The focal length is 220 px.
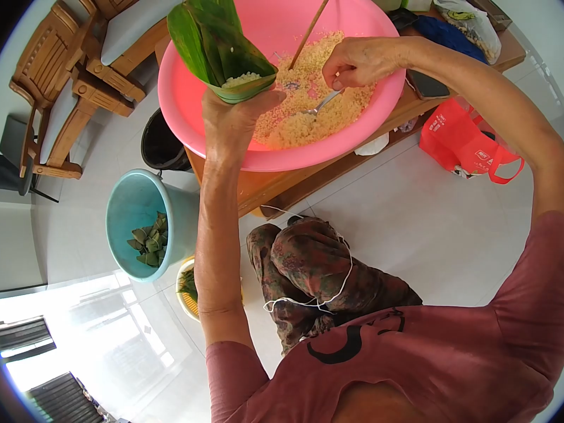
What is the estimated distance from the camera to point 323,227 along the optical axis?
44.2cm

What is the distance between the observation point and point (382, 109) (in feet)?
0.713

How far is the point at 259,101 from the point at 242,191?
17.8 centimetres

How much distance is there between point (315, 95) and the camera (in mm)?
323

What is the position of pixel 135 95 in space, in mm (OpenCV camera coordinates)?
(-874, -657, 916)

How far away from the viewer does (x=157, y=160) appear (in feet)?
1.994

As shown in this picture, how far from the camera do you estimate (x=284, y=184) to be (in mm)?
358

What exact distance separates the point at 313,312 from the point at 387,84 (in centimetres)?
43.7

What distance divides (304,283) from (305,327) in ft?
0.446

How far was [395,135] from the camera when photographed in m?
0.638

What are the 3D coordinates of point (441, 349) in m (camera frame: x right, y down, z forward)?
(0.143, 0.130, 0.128)

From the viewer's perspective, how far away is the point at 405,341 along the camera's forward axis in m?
0.173

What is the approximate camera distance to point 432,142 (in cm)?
61.5

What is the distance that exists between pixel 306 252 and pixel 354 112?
23.6 centimetres

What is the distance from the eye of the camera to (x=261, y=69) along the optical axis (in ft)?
0.647

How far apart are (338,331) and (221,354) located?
17.1 centimetres

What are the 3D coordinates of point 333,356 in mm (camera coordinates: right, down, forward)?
(66, 198, 241)
